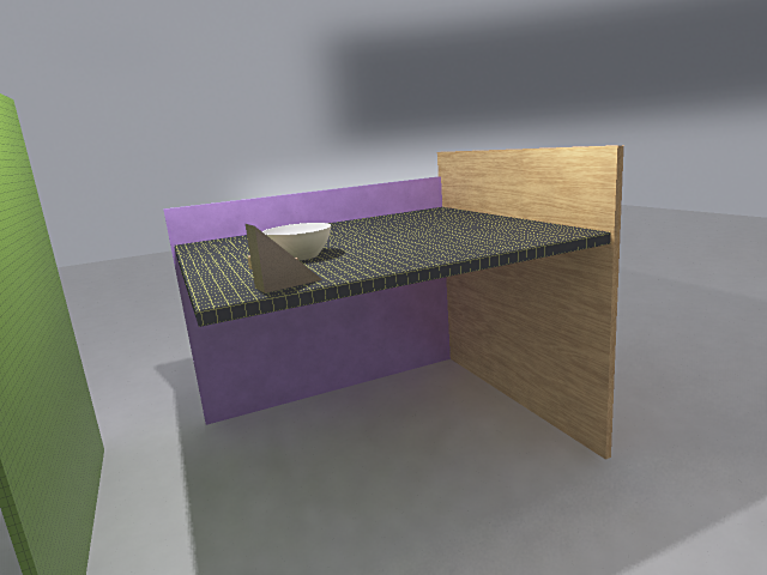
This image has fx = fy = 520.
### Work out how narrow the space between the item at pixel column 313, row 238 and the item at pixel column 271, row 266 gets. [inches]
5

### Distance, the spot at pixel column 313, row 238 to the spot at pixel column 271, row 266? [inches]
10

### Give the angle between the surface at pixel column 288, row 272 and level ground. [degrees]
90

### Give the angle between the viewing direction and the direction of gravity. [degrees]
74

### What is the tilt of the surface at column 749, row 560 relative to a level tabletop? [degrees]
0

